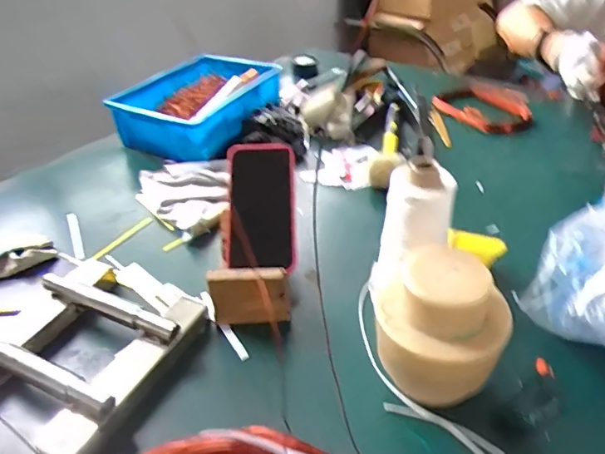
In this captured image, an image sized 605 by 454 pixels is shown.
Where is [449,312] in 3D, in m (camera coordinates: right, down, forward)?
(0.116, 0.067, 0.387)

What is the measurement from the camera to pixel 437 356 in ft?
1.286

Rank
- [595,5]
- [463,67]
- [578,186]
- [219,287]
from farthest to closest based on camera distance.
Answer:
1. [463,67]
2. [595,5]
3. [578,186]
4. [219,287]

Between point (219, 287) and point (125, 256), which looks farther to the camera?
point (125, 256)

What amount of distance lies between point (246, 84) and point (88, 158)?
292 mm

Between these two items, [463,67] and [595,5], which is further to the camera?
[463,67]

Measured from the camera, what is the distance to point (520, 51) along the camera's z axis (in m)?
0.988

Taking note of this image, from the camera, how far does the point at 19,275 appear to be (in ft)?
1.940

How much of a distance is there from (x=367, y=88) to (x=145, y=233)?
581mm

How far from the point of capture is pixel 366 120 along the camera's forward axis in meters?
0.870

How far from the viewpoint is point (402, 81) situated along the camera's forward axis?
1.039m

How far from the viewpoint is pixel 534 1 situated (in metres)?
0.954

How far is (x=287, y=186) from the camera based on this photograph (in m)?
0.606

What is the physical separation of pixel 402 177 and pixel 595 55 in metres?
0.530

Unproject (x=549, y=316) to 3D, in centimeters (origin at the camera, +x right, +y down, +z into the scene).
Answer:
(21.3, 7.7, 42.3)

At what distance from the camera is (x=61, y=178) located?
79.4 cm

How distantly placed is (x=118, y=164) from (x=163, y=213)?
19.3 centimetres

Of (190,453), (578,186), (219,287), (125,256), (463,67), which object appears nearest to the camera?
(190,453)

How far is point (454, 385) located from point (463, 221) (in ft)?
0.966

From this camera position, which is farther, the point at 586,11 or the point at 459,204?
the point at 586,11

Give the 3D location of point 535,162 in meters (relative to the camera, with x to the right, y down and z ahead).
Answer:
(0.371, -0.103, 0.784)

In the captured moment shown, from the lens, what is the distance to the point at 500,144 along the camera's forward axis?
83.6cm

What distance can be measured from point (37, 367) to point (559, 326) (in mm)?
462
